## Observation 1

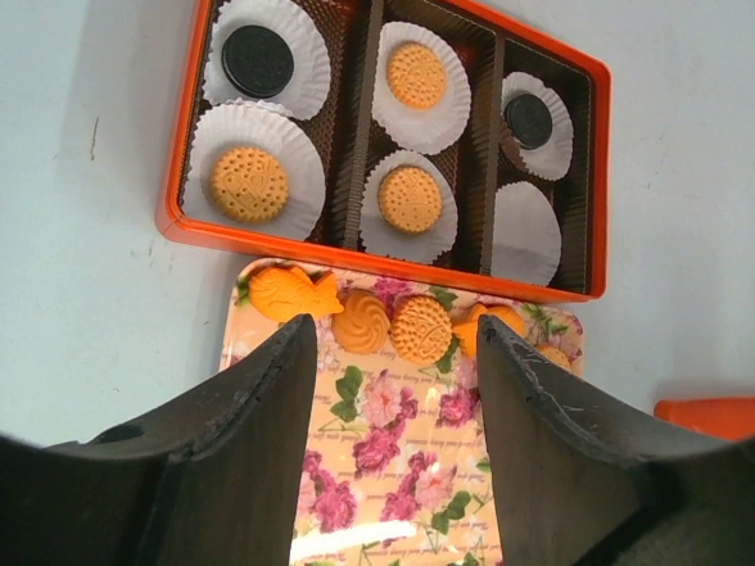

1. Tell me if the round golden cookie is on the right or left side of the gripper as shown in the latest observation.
left
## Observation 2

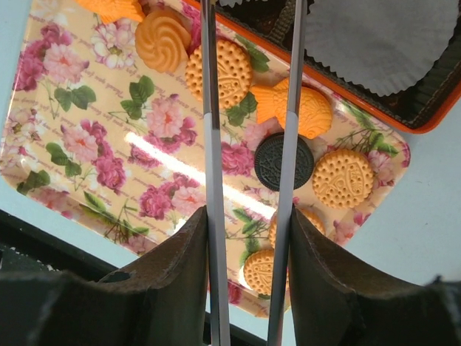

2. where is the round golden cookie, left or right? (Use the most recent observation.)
right
